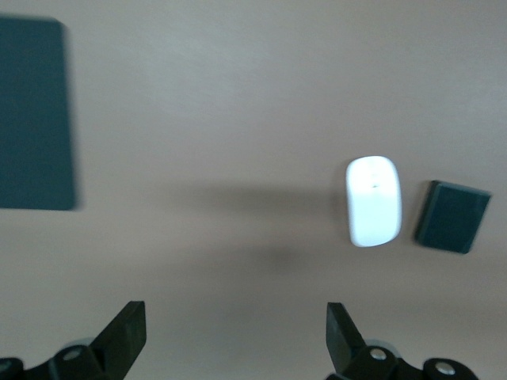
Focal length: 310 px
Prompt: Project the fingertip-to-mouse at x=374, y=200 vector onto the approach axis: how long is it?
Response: 196 mm

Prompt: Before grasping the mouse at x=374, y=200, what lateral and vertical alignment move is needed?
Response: Right: 147 mm / up: 37 mm

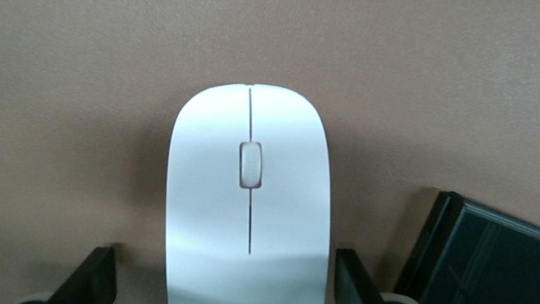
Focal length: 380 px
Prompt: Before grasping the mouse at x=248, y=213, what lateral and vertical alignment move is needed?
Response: Right: 10 mm / up: 31 mm

